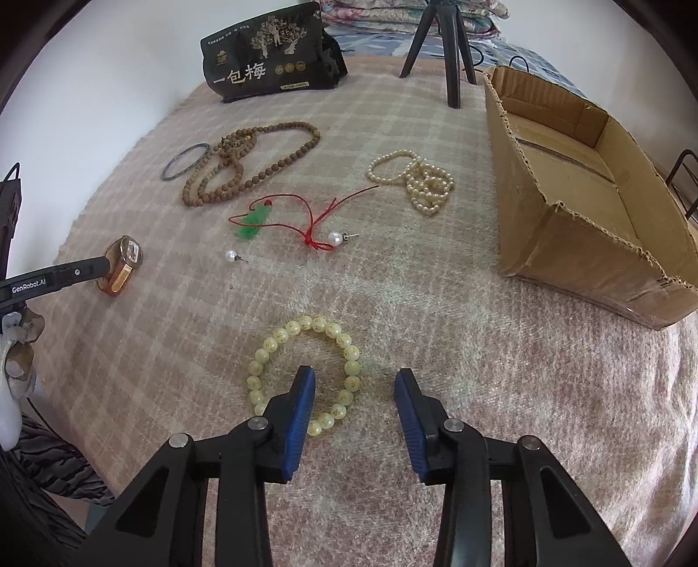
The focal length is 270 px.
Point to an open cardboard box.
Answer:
(579,244)

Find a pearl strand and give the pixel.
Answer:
(414, 178)

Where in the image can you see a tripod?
(449, 43)

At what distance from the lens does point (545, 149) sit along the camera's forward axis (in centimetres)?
17.7

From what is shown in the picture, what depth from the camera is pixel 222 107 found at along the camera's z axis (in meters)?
0.323

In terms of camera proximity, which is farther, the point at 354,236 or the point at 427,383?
the point at 354,236

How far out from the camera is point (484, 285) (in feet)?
0.447

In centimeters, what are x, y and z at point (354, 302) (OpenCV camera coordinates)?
(0.2, -0.1, 14.2)

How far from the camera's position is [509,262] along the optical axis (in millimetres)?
123

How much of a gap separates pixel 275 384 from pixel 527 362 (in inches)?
5.18

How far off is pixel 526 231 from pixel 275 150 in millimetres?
224

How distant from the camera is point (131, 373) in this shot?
0.468 ft

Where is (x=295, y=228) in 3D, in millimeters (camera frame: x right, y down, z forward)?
(-37, -50, 170)

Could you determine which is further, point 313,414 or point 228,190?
point 228,190

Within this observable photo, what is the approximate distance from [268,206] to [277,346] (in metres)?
0.108

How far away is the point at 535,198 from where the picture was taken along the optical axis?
0.084m

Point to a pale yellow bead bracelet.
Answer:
(353, 368)

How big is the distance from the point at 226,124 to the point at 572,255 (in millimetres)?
400

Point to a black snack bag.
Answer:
(266, 56)

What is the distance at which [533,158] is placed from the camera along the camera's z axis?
174 mm

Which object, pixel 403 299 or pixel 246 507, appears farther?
pixel 403 299

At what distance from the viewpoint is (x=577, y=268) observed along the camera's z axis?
95 millimetres
